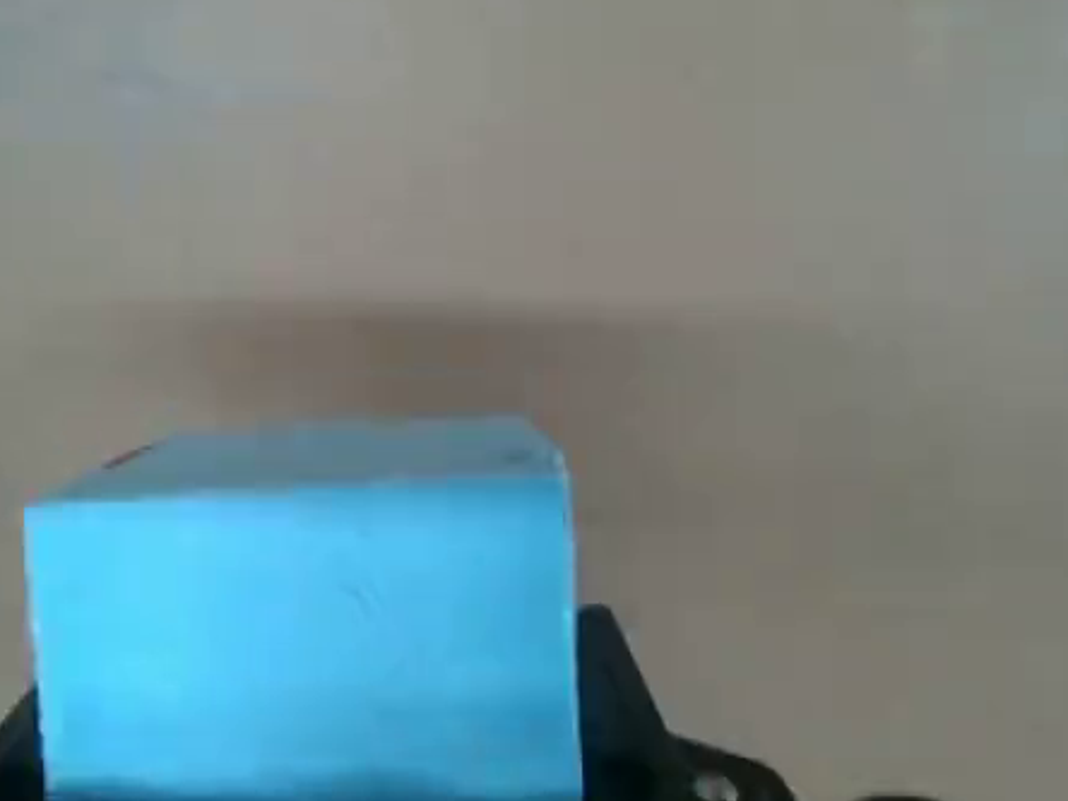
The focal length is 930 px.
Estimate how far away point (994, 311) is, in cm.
33.1
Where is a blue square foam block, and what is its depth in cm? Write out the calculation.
Pixel: (304, 629)
Edge pixels: (38, 679), (572, 661)
Size in the image = sqrt((572 - 38)**2 + (679 - 661)**2) = 534 px
Real size ~ 6.0 cm
Distance from the camera = focal length * real size / size in the image = 930 * 6.0 / 534 = 10.4 cm
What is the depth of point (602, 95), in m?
0.309
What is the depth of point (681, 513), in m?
0.336
